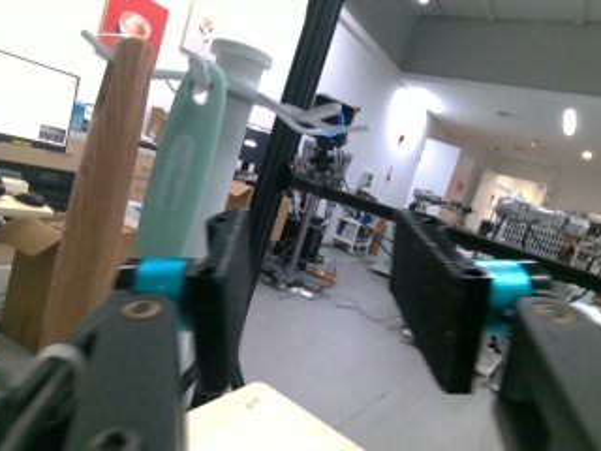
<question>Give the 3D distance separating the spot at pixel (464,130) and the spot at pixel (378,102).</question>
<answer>The distance is about 1261 mm.</answer>
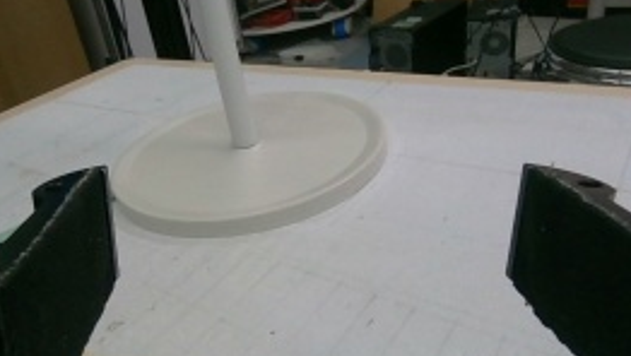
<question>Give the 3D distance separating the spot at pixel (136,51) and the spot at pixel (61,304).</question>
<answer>The distance is about 1596 mm.</answer>
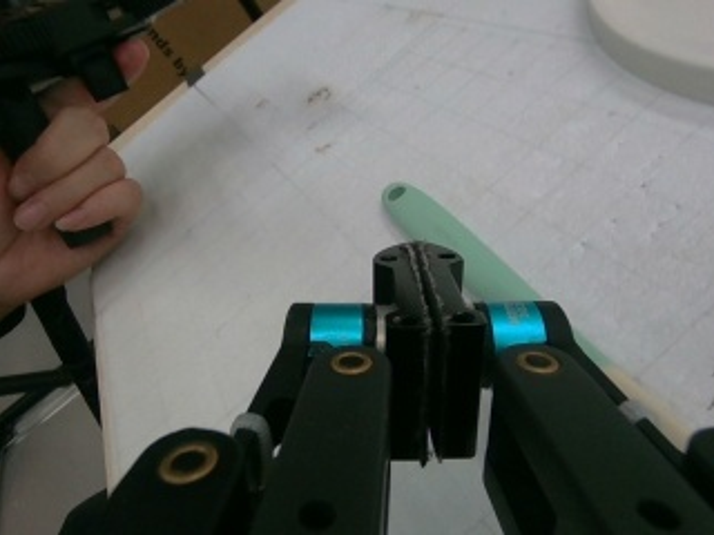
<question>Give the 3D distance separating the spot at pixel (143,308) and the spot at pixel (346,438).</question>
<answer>The distance is about 208 mm.</answer>
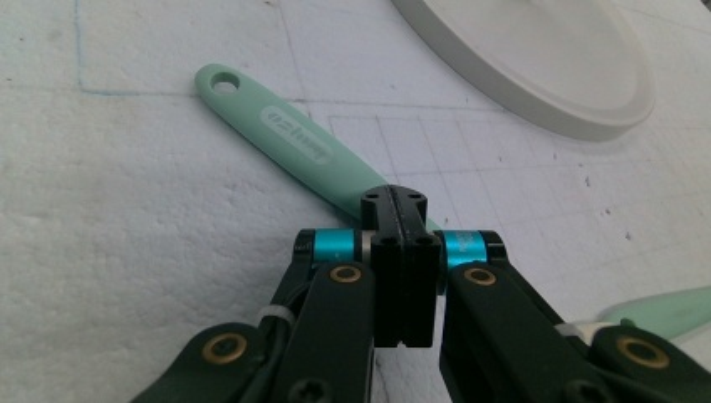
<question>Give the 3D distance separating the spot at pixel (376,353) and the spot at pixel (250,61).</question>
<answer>The distance is about 102 mm.</answer>
